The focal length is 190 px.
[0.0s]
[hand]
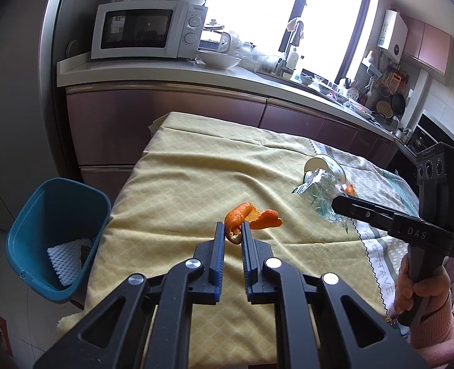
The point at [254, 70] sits 92.0 centimeters from the camera.
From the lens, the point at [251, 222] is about 13.8 centimeters away.
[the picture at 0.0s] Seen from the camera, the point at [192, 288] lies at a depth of 7.0 centimeters.
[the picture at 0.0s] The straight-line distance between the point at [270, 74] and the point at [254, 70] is 14.3 centimeters.
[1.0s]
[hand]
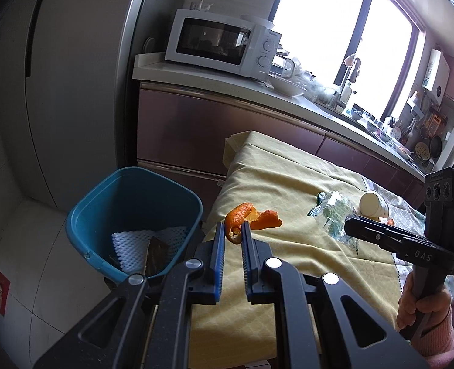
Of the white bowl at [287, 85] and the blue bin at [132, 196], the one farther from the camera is the white bowl.
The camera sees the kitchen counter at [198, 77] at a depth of 51.7 centimeters.
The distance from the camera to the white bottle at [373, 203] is 31.1 centimeters.
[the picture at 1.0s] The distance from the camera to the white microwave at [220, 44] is 60.0 centimeters.
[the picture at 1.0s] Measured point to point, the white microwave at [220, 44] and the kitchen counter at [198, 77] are 24.9 centimeters apart.
